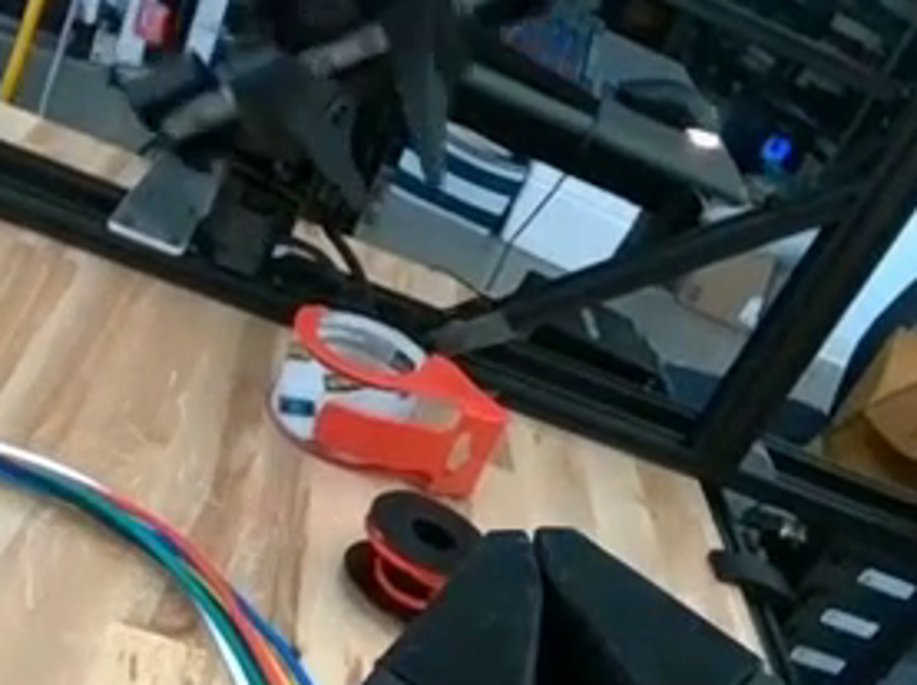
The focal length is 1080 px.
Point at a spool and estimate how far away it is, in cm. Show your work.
Position in the image: (405, 560)
Endpoints: (367, 599), (439, 504)
Size in the image = sqrt((439 - 367)^2 + (599 - 504)^2) = 119 px
Physical size: about 6.0 cm
Depth = focal length * physical size / size in the image = 1080 * 6.0 / 119 = 54.5 cm
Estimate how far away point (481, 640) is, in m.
0.078
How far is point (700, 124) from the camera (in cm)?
116.2
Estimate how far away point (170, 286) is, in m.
0.701
